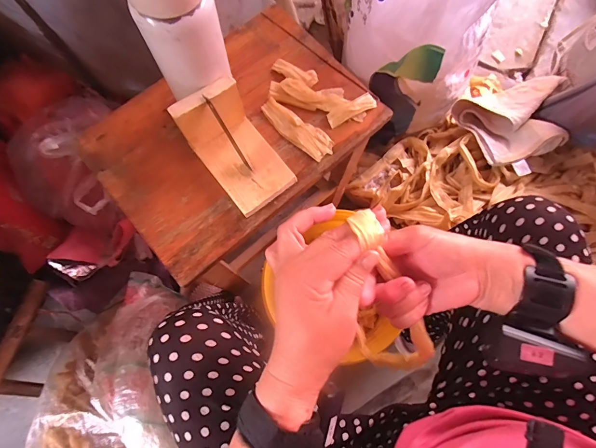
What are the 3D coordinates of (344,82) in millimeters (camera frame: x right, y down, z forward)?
(61, -189, 453)

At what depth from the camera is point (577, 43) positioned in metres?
0.776

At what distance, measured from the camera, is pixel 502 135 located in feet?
2.388

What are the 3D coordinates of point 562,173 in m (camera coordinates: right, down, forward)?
(0.589, -0.112, 0.755)

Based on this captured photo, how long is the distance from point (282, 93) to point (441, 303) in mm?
307

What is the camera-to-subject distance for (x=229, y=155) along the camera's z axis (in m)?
0.406

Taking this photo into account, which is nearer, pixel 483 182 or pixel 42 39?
pixel 42 39

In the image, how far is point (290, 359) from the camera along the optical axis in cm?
24.5

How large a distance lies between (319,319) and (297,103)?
0.300m

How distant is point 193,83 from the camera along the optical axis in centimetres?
35.3

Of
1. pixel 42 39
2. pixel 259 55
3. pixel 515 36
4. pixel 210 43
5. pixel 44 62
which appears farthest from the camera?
pixel 515 36

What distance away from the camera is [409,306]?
0.292 m

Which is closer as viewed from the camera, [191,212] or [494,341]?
[494,341]

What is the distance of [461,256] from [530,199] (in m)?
0.180

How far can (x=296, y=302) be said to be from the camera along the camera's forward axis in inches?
9.46

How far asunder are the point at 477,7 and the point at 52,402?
0.873 metres

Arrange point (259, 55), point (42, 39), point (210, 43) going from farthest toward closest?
point (42, 39) → point (259, 55) → point (210, 43)

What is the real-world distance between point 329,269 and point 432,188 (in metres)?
0.578

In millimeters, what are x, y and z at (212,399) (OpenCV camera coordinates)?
(-78, 161, 311)

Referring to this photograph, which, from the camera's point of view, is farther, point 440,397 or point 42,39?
point 42,39

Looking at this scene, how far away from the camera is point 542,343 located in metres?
0.271

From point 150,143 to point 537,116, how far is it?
2.578 ft

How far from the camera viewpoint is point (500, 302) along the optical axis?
292mm
